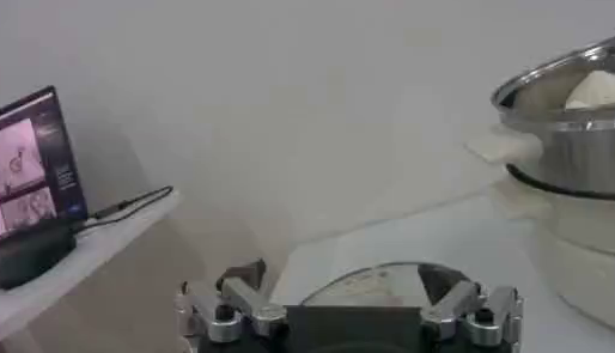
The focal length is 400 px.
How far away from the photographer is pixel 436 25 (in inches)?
25.24

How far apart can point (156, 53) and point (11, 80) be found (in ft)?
1.151

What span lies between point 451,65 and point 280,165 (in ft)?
1.199

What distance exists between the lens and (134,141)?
841 mm

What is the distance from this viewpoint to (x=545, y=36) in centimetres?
60.6

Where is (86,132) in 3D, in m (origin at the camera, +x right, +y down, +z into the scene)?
(-0.470, -0.095, 0.857)

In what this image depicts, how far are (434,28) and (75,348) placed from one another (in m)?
1.180

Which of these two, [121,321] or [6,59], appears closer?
[6,59]

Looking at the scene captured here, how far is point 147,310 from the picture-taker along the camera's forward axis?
989mm

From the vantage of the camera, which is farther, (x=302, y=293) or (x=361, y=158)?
(x=361, y=158)

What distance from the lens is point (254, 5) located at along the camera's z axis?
69.9 centimetres

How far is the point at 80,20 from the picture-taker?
780 millimetres

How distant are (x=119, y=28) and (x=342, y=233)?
59.1 cm

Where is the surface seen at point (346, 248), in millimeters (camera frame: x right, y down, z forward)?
(73, 132, 729)

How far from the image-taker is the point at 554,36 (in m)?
0.602

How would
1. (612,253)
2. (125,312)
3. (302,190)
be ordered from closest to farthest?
1. (612,253)
2. (302,190)
3. (125,312)

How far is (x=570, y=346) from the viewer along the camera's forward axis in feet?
1.190

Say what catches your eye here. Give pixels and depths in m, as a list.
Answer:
- laptop [8, 171]: 0.763 m
